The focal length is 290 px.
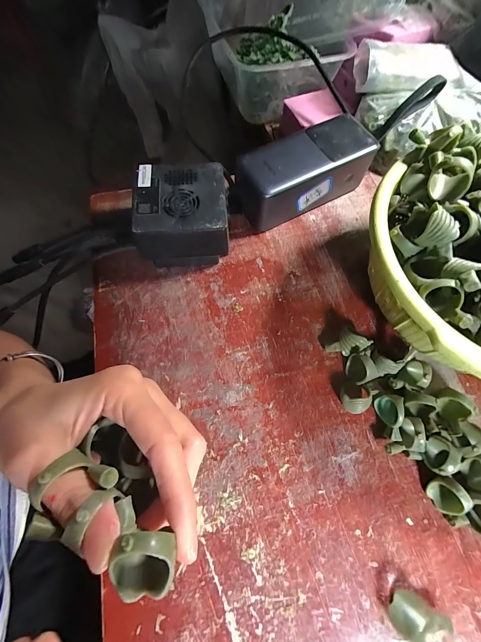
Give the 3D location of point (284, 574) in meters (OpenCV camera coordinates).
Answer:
(0.029, 0.164, 0.185)

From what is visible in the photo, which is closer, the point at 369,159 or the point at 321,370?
the point at 321,370

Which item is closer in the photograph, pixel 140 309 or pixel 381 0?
pixel 140 309

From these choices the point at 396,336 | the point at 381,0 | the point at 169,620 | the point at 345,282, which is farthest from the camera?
the point at 381,0

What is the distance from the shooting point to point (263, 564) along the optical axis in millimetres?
187

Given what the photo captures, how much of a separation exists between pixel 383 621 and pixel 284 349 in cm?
18.2

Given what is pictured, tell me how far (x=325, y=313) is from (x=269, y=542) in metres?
0.177

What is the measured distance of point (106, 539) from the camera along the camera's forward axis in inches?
4.03

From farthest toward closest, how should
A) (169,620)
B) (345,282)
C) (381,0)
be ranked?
(381,0)
(345,282)
(169,620)

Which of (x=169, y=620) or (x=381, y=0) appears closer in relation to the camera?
(x=169, y=620)

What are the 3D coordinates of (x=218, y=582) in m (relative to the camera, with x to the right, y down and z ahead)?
(-0.014, 0.167, 0.183)

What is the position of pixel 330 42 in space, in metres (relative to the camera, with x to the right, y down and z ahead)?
(0.108, -0.333, 0.342)

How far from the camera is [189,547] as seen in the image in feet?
0.351

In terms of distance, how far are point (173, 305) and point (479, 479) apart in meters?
0.265

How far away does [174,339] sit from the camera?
0.792 ft

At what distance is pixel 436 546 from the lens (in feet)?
0.632

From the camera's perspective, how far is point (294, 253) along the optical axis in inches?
10.86

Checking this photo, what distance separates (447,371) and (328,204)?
0.630 ft

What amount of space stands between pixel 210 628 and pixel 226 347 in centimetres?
17.8

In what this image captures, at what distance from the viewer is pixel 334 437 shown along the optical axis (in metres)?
0.216

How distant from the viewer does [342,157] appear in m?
0.258

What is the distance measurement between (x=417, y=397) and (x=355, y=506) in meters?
0.089

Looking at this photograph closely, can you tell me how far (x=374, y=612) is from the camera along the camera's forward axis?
7.07 inches
